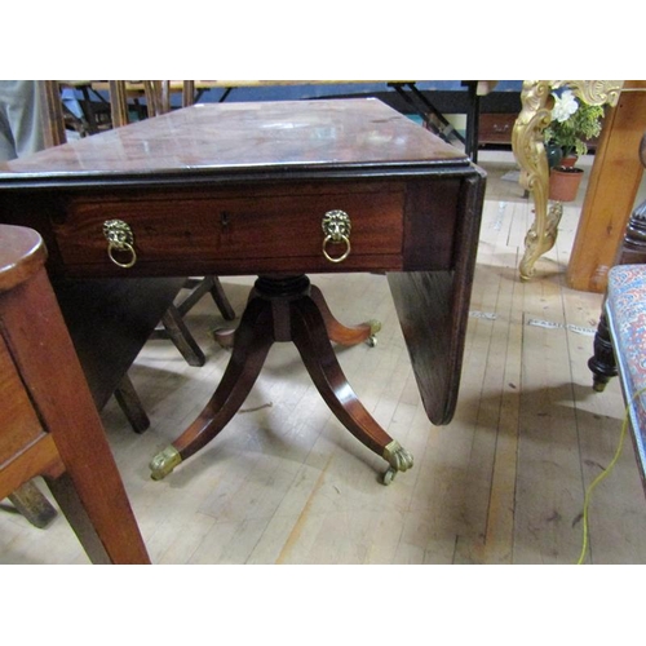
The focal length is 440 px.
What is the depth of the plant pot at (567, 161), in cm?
263.3
